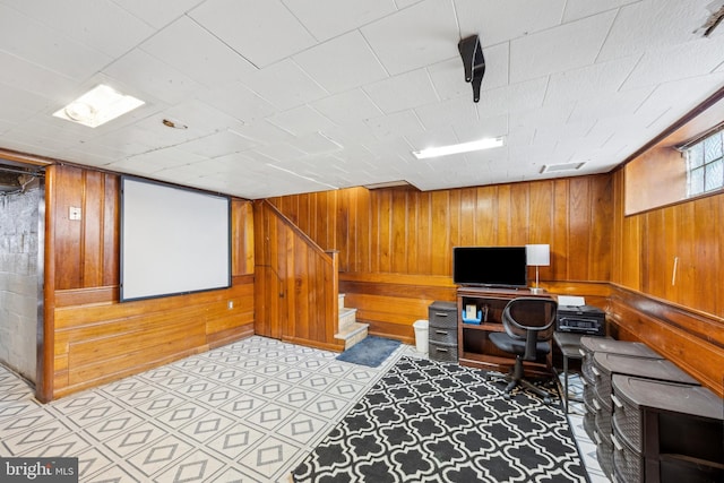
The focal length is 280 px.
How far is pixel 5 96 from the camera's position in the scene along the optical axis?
1.62 m

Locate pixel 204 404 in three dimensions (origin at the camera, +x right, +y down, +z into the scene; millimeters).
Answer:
(-1532, 1581, 2717)

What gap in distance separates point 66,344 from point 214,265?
1.76m

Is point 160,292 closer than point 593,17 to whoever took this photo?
No

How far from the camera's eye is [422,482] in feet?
5.85

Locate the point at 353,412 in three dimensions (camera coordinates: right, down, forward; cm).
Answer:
(-8, 156, 255)

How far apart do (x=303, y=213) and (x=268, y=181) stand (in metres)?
1.56

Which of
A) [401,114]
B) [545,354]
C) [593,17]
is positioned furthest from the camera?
[545,354]

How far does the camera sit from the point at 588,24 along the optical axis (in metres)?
1.12

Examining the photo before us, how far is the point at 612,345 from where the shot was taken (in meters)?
2.22

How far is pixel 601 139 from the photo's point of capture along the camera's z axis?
232cm

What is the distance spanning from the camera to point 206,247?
4180 mm

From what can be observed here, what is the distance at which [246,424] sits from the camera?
240 cm

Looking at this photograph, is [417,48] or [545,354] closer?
[417,48]

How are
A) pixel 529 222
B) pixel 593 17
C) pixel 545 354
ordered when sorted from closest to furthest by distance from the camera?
pixel 593 17 < pixel 545 354 < pixel 529 222

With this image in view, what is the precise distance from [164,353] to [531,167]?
5.06 meters

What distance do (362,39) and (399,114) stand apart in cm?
74

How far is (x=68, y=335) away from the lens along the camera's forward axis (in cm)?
289

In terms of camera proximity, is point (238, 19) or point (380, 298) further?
point (380, 298)

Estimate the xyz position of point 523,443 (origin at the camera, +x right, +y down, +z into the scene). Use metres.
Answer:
(1.23, 1.54, 2.13)

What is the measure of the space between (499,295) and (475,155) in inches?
68.3

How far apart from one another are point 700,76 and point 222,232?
503cm

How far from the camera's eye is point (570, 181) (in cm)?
351
